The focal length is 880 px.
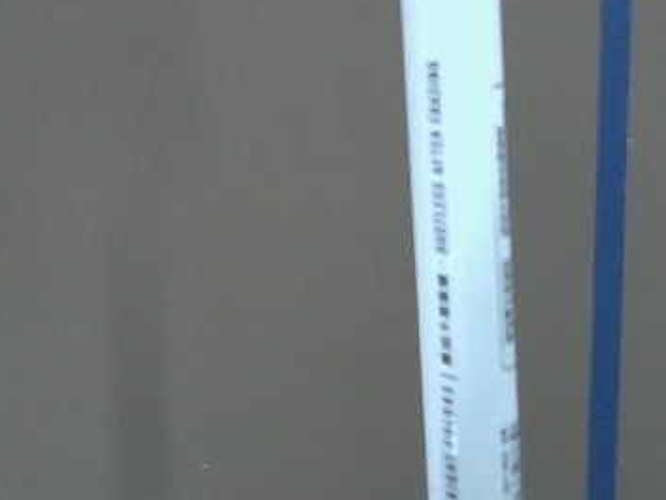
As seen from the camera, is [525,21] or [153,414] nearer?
[525,21]

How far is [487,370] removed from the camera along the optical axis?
0.401ft

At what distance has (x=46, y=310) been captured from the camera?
1.042ft

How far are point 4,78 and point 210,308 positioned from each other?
4.14 inches

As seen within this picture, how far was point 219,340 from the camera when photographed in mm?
313

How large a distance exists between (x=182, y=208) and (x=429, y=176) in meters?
0.20

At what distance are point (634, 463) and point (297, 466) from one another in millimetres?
118

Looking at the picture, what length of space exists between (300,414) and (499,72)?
215mm

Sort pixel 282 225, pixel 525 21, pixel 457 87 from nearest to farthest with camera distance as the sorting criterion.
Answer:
pixel 457 87, pixel 525 21, pixel 282 225

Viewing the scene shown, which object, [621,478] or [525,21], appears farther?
[621,478]

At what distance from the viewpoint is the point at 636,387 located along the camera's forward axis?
0.30 m

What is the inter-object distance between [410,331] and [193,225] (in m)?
0.08

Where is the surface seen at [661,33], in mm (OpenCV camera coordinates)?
(109, -72, 279)

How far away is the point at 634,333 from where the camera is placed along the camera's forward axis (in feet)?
0.97

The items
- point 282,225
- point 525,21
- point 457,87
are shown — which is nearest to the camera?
point 457,87

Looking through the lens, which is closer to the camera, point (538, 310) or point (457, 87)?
point (457, 87)

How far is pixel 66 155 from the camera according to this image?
12.13 inches

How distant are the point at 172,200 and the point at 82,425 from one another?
0.09 m

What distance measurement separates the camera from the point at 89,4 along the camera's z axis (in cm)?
29.9

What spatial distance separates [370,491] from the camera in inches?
12.40

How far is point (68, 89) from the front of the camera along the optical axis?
0.30 metres

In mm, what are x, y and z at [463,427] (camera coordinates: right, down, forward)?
(18, 25, 124)

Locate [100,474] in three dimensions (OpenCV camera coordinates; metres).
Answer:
(-0.081, 0.078, 0.325)
